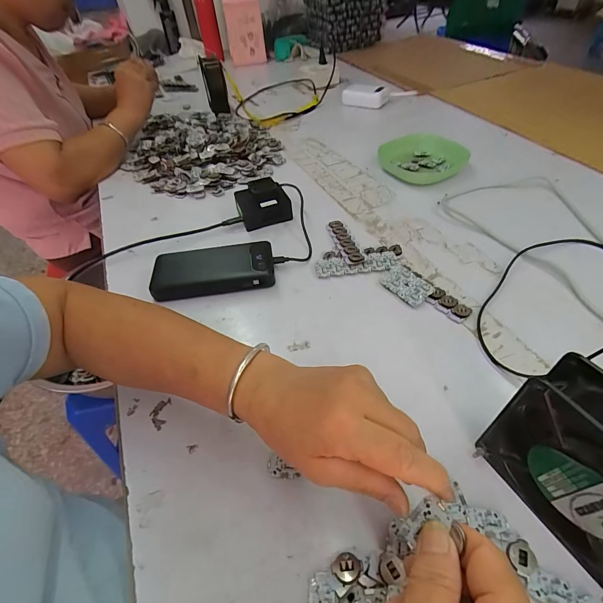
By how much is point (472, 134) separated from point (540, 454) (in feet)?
2.320

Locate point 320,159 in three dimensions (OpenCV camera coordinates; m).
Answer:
(0.038, -0.287, 0.691)

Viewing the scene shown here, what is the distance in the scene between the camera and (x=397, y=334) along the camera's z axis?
1.238ft

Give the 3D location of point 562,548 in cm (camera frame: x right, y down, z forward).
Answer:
(18.7, 17.6, 24.6)

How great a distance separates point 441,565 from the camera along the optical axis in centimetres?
16.5

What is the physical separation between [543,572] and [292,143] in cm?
76.8

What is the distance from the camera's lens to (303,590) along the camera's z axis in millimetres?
238

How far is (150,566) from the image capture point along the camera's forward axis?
255 millimetres

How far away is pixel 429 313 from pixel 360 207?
0.789 feet

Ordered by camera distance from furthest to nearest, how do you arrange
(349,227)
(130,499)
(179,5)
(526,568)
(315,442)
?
(179,5), (349,227), (130,499), (526,568), (315,442)

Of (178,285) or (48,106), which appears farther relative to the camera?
(48,106)

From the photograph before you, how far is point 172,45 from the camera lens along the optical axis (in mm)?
1227

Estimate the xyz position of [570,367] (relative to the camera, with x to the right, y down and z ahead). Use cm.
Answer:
(17.8, 4.4, 22.7)

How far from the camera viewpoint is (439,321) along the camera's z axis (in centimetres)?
39.2

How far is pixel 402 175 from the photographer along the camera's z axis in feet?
2.027

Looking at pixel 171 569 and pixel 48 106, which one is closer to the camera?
pixel 171 569

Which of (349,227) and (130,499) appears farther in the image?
(349,227)

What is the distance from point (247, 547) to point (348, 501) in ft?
0.275

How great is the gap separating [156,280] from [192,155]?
36.4 cm

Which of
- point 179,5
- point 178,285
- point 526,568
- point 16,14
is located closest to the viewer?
point 526,568

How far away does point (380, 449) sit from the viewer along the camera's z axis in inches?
7.37

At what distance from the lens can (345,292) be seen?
0.427 m

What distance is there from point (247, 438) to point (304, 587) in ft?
0.386
